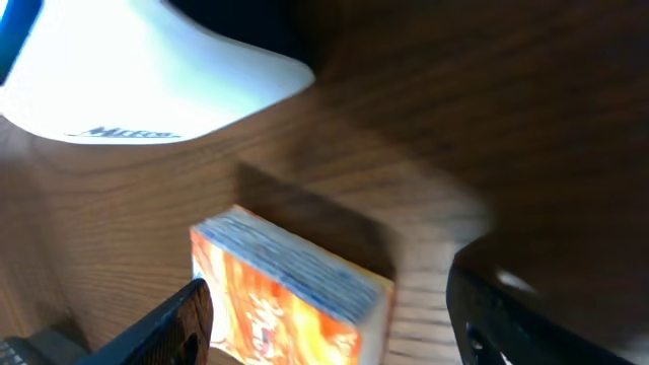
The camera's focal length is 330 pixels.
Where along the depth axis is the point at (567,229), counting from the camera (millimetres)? ~75 millimetres
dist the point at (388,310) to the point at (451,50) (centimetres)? ~7.9 centimetres
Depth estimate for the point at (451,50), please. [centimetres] ~7.9 centimetres
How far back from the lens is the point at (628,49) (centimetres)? ~6.2 centimetres
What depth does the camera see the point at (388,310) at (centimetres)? ~10.6 centimetres
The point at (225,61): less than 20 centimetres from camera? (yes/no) Yes
